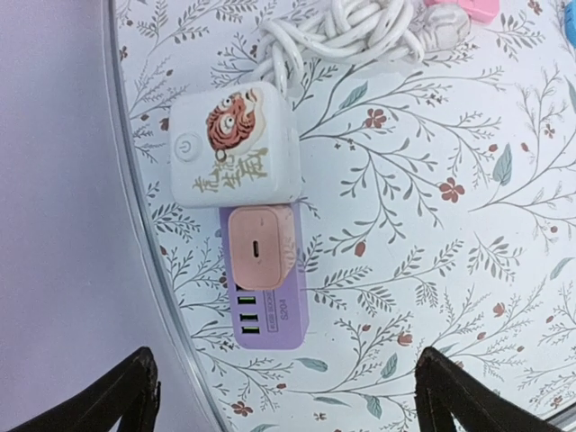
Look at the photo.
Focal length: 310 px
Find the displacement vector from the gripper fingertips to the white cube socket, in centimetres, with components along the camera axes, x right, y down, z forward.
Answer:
[-2.2, -8.1, 3.9]
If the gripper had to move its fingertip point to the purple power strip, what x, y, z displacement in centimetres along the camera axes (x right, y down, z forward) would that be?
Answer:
[-1.0, 1.9, 10.1]
